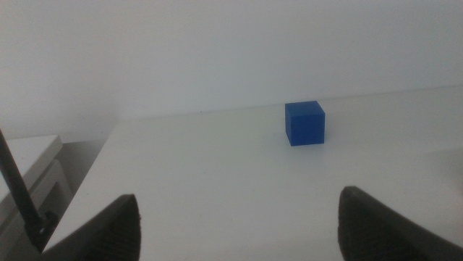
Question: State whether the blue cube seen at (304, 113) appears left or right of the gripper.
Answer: right

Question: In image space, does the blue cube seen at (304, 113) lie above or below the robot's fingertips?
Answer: above

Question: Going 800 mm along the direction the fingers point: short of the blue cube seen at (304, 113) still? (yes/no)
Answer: no

